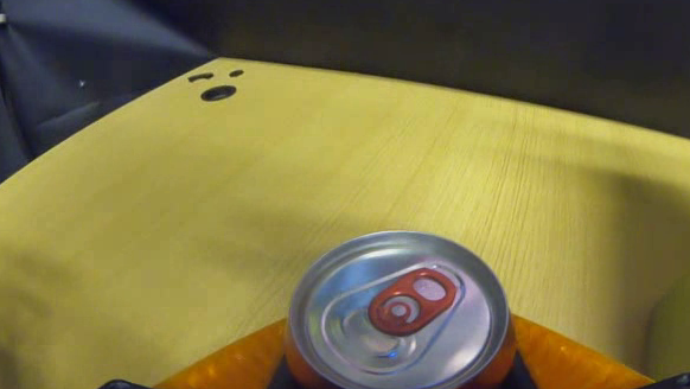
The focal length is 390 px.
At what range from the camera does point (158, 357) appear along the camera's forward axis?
21.4 centimetres

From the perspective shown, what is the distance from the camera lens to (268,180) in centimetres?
36.5

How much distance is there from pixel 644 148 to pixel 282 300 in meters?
0.44

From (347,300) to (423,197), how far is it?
24.8 centimetres

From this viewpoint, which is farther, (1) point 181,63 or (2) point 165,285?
(1) point 181,63

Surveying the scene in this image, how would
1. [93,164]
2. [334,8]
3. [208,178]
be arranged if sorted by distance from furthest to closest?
[334,8]
[93,164]
[208,178]

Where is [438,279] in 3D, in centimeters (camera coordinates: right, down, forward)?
(2.3, 2.5, 9.3)

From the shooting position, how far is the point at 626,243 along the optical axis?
255mm

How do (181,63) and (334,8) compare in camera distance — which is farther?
(181,63)

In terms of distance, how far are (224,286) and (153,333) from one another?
0.231 ft

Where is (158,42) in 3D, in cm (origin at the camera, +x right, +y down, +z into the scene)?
(-37.7, -32.0, 62.4)

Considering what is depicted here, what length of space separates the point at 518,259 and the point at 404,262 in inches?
8.05

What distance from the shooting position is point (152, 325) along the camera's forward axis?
9.23 inches

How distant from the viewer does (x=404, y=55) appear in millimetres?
473

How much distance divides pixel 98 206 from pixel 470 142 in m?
0.41

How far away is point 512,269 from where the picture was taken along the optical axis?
0.839 ft

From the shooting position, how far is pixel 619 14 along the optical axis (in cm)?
27.4

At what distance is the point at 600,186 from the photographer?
1.030ft

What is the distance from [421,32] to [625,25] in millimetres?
248

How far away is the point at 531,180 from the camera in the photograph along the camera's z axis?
334 mm

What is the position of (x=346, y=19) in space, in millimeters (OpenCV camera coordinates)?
(-4, -261, 457)

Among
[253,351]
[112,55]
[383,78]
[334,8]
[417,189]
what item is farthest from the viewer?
[112,55]

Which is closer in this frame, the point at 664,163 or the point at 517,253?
the point at 517,253
